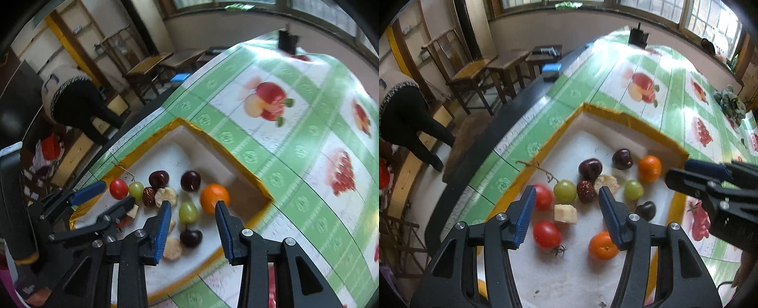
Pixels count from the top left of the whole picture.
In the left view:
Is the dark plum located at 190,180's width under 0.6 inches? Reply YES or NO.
NO

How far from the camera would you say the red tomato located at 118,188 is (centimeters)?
Somewhere near 18.0 centimeters.

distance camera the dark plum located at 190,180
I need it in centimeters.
Looks like 18.9 centimeters.

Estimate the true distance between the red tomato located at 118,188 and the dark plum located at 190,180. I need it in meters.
0.099 meters

